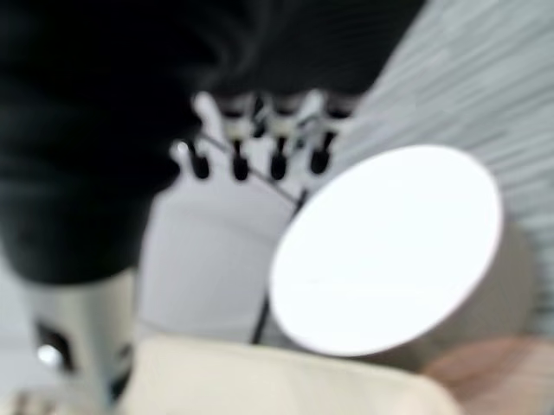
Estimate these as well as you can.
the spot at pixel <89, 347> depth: 2.6 inches
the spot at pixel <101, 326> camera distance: 2.5 inches
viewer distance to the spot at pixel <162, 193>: 2.4 inches
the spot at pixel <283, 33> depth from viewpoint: 2.6 inches
